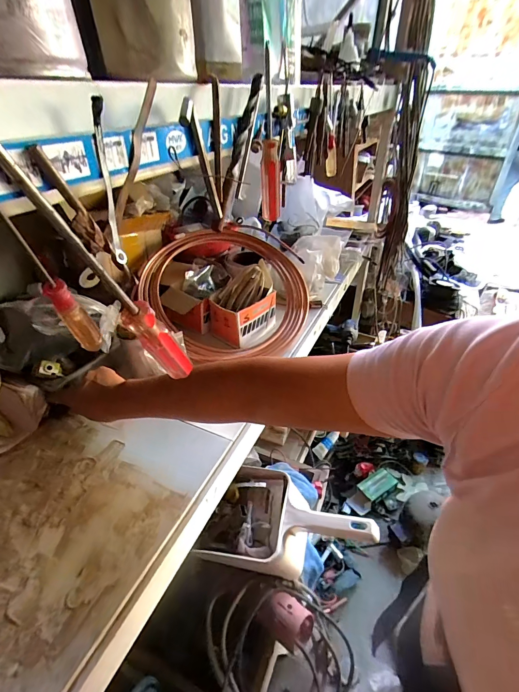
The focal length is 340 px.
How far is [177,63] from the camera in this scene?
22.8 cm

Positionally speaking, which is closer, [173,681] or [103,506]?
[103,506]

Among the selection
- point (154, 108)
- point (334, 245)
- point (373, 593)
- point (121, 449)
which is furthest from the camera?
point (373, 593)

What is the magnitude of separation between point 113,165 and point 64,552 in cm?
41.1

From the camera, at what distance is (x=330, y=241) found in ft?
2.651

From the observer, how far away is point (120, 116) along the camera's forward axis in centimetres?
19.1

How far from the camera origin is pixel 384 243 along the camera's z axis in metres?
1.225

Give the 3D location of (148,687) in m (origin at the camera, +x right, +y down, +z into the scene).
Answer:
(-0.149, 0.457, 0.457)

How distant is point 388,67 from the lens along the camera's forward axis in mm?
719

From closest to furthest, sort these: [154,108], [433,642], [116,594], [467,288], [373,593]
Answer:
[154,108] → [116,594] → [433,642] → [373,593] → [467,288]

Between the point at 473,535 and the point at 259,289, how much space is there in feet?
1.866

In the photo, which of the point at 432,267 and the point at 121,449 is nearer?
the point at 121,449

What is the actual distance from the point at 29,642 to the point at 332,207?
100.9 cm

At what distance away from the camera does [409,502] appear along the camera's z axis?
4.288ft

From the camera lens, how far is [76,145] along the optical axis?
0.541 ft

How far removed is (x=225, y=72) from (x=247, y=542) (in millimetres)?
630

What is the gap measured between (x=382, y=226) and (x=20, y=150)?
1.166 meters

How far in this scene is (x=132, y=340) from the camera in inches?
21.74

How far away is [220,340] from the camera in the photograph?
714 mm

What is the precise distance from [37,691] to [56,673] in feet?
0.053

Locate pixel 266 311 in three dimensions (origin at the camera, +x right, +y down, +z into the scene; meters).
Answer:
(0.013, -0.070, 0.703)

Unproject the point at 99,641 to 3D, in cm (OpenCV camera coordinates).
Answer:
(-15.1, 27.9, 32.3)
